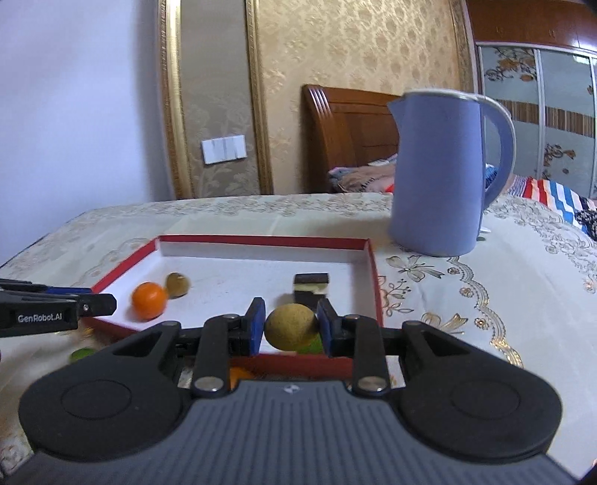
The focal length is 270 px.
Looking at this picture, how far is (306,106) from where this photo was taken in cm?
121.3

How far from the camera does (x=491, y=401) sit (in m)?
0.041

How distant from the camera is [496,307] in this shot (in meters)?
0.237

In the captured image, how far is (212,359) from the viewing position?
68mm

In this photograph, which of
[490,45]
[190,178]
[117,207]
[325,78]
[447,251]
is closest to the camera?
[447,251]

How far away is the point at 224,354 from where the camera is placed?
0.235 feet

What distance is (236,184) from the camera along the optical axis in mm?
1088

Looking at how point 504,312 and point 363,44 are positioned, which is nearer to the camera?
point 504,312

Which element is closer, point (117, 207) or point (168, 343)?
point (168, 343)

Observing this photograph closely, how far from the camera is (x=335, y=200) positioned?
604 millimetres

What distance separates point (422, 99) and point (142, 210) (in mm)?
683

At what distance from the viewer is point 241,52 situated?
3.018 ft

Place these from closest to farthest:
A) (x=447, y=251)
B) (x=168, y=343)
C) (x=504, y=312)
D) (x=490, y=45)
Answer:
(x=168, y=343)
(x=504, y=312)
(x=447, y=251)
(x=490, y=45)

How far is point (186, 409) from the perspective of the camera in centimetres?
4.7

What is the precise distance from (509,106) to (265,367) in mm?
3713

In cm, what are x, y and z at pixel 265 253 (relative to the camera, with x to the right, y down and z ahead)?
(-3.3, 2.4, 37.4)

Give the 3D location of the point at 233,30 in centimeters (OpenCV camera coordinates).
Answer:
(-22.6, -81.5, 86.8)

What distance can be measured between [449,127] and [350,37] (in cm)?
134.5

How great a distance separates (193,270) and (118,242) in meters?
0.243

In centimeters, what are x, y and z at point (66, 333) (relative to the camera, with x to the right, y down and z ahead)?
(-27.1, 11.8, 24.0)

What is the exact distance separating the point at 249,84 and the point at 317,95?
33.8 centimetres

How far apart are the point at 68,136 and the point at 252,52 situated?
2.563 ft
